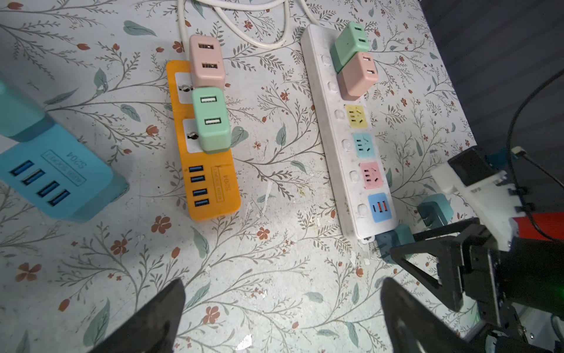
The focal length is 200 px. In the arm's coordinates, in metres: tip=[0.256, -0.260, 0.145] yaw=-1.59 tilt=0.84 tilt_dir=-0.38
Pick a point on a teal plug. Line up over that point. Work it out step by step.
Teal plug: at (208, 99)
Spot straight below the gripper: (234, 264)
Gap right in the picture ≈ -0.042 m
Gap up in the picture ≈ 0.126 m
Picture right, in the arm's axes = (cos(yaw), sin(yaw)) = (cos(-1.59), sin(-1.59)) = (-0.019, -1.000)
Picture up, in the arm's axes = (-sin(yaw), cos(yaw)) = (1.000, -0.019)
Move = gap right × picture right + gap up × picture up = -0.042 × (-0.019, -1.000) + 0.126 × (1.000, -0.019) = (0.127, 0.040) m
Goal = tip + move = (0.256, -0.260) + (0.127, 0.040) = (0.383, -0.220) m
Distance to move = √(0.127² + 0.040²) = 0.133 m
Lined up before moving (within 0.02 m)? 0.133 ≥ 0.02, so no
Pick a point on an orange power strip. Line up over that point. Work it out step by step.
Orange power strip: at (208, 171)
Spot straight below the gripper: (234, 264)
Gap right in the picture ≈ -0.036 m
Gap up in the picture ≈ 0.084 m
Picture right, in the arm's axes = (cos(yaw), sin(yaw)) = (cos(-1.59), sin(-1.59)) = (-0.019, -1.000)
Picture up, in the arm's axes = (-sin(yaw), cos(yaw)) = (1.000, -0.019)
Move = gap right × picture right + gap up × picture up = -0.036 × (-0.019, -1.000) + 0.084 × (1.000, -0.019) = (0.085, 0.034) m
Goal = tip + move = (0.256, -0.260) + (0.085, 0.034) = (0.341, -0.226) m
Distance to move = √(0.085² + 0.034²) = 0.092 m
Lined up before moving (within 0.02 m)? 0.092 ≥ 0.02, so no
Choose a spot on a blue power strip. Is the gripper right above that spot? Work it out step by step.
Blue power strip: at (50, 168)
Spot straight below the gripper: (234, 264)
Gap right in the picture ≈ -0.149 m
Gap up in the picture ≈ 0.072 m
Picture right, in the arm's axes = (cos(yaw), sin(yaw)) = (cos(-1.59), sin(-1.59)) = (-0.019, -1.000)
Picture up, in the arm's axes = (-sin(yaw), cos(yaw)) = (1.000, -0.019)
Move = gap right × picture right + gap up × picture up = -0.149 × (-0.019, -1.000) + 0.072 × (1.000, -0.019) = (0.075, 0.148) m
Goal = tip + move = (0.256, -0.260) + (0.075, 0.148) = (0.331, -0.112) m
Distance to move = √(0.075² + 0.148²) = 0.166 m
Lined up (within 0.02 m)? 0.166 ≥ 0.02, so no
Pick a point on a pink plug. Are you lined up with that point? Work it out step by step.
Pink plug: at (357, 76)
Spot straight below the gripper: (234, 264)
Gap right in the picture ≈ 0.133 m
Gap up in the picture ≈ 0.214 m
Picture right, in the arm's axes = (cos(yaw), sin(yaw)) = (cos(-1.59), sin(-1.59)) = (-0.019, -1.000)
Picture up, in the arm's axes = (-sin(yaw), cos(yaw)) = (1.000, -0.019)
Move = gap right × picture right + gap up × picture up = 0.133 × (-0.019, -1.000) + 0.214 × (1.000, -0.019) = (0.211, -0.137) m
Goal = tip + move = (0.256, -0.260) + (0.211, -0.137) = (0.467, -0.397) m
Distance to move = √(0.211² + (-0.137)²) = 0.252 m
Lined up (within 0.02 m)? 0.252 ≥ 0.02, so no
